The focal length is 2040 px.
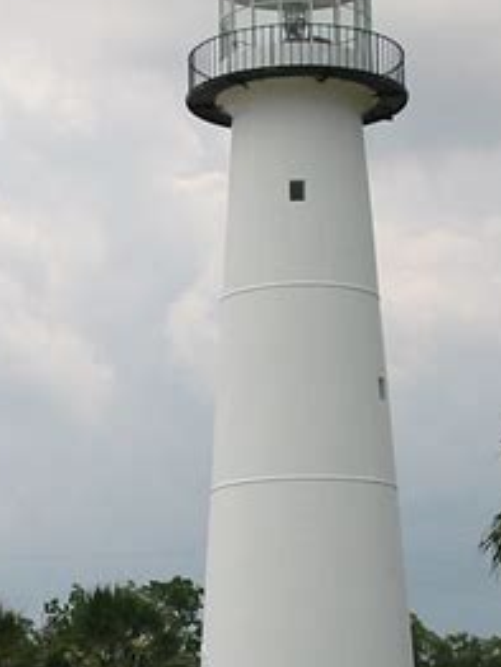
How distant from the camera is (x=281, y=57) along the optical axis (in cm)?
3456

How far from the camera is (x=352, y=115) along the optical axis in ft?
116

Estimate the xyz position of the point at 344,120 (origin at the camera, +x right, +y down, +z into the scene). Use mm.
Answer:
(1605, -3612, 35215)

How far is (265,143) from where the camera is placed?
34744 millimetres

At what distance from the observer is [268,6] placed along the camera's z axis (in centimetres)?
3528

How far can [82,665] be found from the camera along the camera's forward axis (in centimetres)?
4534

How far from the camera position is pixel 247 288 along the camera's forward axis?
3426 centimetres

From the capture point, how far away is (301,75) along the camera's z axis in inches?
1360

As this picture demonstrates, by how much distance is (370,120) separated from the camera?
36.7m

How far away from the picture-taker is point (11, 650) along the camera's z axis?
145 ft
